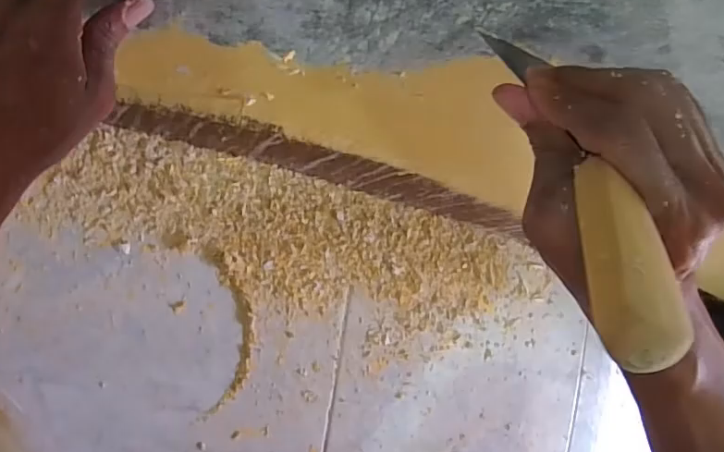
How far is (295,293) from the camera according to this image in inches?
20.73

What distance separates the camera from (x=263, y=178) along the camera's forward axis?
20.45 inches

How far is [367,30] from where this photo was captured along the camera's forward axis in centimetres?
27.1

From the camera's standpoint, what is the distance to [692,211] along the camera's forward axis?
165 mm

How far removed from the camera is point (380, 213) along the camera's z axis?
0.58m

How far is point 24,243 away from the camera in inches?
15.81

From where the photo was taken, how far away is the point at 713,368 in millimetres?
233

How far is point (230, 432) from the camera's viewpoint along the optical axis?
0.48m

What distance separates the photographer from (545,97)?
0.627 feet
